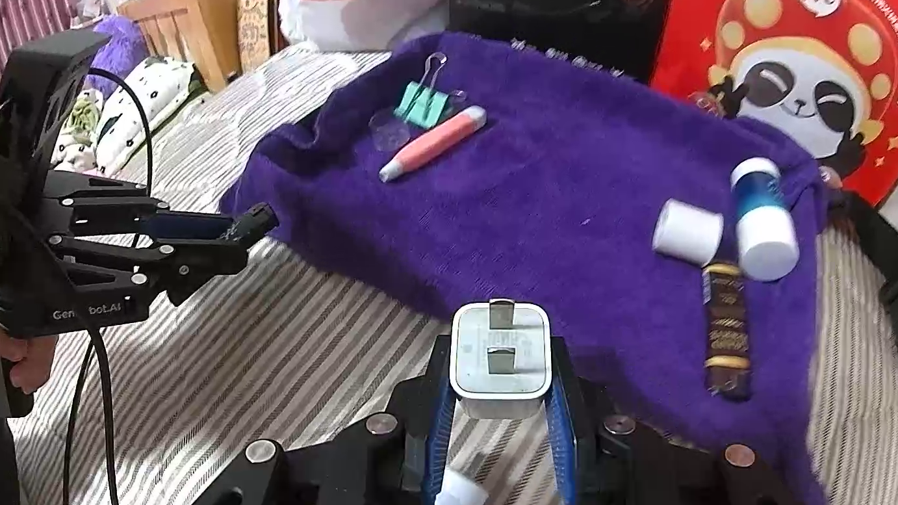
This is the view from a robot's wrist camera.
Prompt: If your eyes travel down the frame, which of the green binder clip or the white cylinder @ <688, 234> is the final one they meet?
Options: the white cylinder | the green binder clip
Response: the white cylinder

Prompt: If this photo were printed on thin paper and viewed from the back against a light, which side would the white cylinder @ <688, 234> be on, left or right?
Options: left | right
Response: left

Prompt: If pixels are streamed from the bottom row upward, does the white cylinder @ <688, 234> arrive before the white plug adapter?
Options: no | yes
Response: no

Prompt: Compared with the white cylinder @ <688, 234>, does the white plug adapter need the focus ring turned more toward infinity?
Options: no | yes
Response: no

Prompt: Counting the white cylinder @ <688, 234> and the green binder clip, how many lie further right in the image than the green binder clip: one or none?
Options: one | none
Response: one

